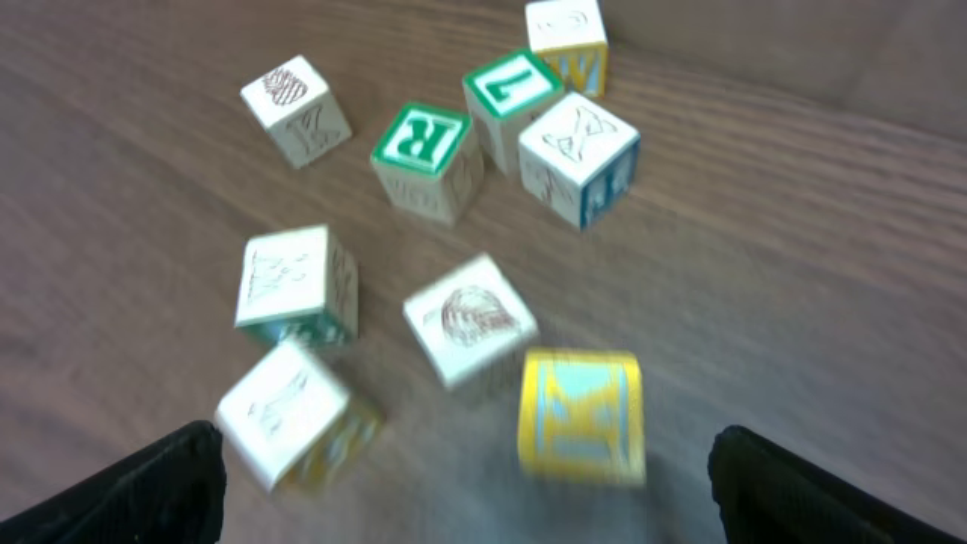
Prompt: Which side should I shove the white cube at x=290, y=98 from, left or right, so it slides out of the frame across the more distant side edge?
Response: left

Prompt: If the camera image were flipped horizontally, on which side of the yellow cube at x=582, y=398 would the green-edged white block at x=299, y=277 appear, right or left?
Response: right

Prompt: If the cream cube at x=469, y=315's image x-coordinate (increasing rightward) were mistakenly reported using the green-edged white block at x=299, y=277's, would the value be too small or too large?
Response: too small

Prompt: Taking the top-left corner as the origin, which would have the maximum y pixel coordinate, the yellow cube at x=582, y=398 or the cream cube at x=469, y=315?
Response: the yellow cube

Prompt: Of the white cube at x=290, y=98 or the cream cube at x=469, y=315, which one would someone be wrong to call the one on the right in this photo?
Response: the white cube

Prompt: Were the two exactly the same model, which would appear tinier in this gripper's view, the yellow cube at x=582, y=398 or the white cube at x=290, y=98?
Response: the white cube

